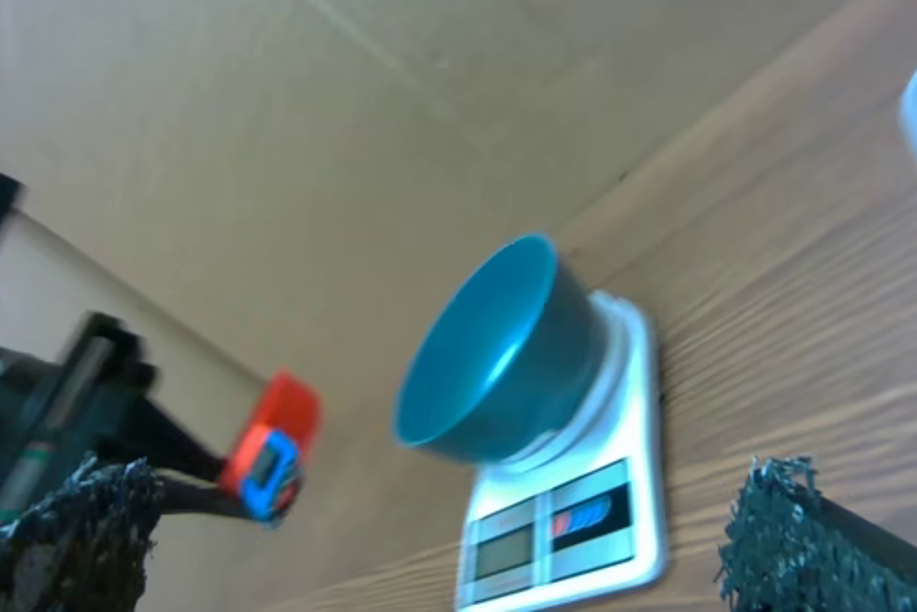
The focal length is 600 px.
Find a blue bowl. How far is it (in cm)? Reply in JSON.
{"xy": [498, 394], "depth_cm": 32.9}
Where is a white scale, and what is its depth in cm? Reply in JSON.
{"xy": [563, 522], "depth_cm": 34.3}
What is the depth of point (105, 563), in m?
0.081
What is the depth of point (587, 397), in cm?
36.0
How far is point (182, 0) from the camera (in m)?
0.618
